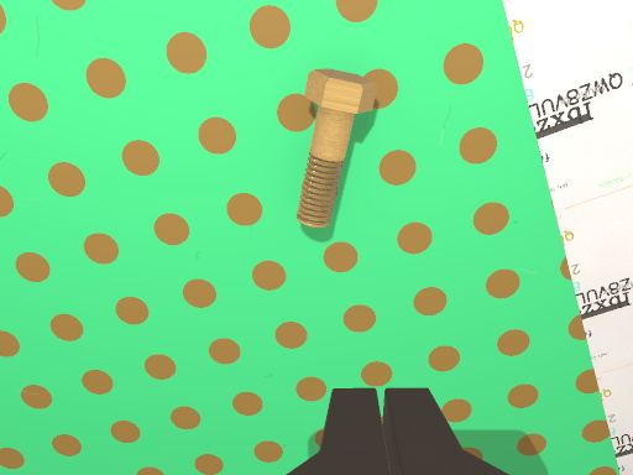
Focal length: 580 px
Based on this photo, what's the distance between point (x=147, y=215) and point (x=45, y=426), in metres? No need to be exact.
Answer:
Around 0.11 m
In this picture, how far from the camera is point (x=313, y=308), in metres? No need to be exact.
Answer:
Around 0.22 m
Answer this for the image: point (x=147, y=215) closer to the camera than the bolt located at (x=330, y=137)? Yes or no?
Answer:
No
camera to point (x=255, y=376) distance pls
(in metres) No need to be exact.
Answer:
Around 0.24 m
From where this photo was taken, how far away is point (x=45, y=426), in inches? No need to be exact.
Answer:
Around 10 in
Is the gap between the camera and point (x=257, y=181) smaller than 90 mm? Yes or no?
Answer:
No
